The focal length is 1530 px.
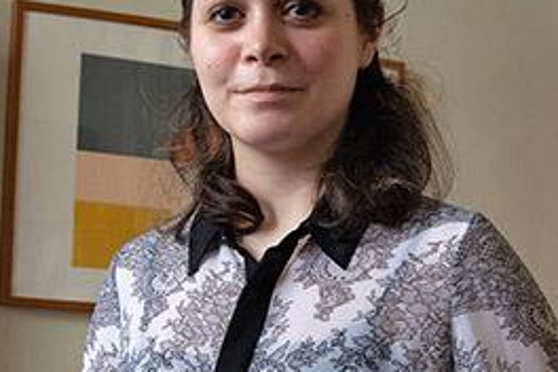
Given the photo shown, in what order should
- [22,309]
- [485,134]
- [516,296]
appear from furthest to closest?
[485,134] → [22,309] → [516,296]

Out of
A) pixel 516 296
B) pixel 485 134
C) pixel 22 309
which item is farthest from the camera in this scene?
pixel 485 134

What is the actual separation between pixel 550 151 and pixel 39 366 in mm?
1419

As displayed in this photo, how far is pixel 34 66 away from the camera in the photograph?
3.24 meters

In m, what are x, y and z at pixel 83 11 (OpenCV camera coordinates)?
(-0.42, -0.38, 3.31)

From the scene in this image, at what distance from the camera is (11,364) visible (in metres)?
3.16

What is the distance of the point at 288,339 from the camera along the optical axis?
1137 mm

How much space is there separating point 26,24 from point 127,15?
23 cm

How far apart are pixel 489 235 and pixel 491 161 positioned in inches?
104

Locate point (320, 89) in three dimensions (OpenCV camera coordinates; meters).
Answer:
(0.03, -0.07, 1.18)

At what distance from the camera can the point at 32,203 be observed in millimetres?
3200

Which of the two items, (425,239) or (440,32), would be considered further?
(440,32)

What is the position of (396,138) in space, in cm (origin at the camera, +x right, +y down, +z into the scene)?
(10, -4, 125)

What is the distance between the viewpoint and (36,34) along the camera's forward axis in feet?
10.7

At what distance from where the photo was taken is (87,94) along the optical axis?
329 cm

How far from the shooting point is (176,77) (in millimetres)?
3386

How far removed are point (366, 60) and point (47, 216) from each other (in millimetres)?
2005

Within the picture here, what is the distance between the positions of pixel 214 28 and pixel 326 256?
0.66ft

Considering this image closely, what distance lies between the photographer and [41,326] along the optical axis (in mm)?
3195

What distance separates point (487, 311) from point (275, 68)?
9.6 inches

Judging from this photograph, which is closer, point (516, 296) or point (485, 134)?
point (516, 296)

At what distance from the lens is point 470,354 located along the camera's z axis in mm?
1097

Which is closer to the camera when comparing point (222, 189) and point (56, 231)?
point (222, 189)
